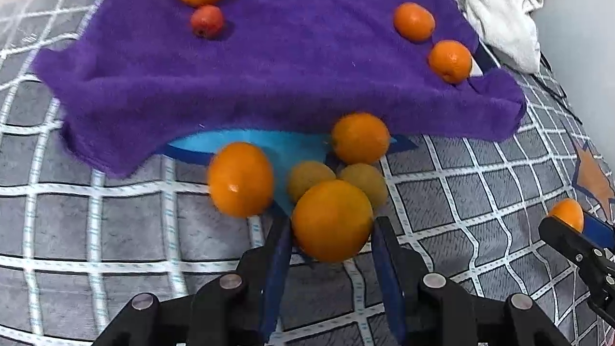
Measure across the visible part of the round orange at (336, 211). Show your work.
Actual size ≈ 3.2 cm
Edges: (312, 257), (350, 185)
Apparent size = sqrt((350 - 312)^2 + (257 - 185)^2) = 81 px
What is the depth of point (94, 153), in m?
0.110
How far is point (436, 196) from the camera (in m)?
0.187
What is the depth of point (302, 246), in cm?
11.1
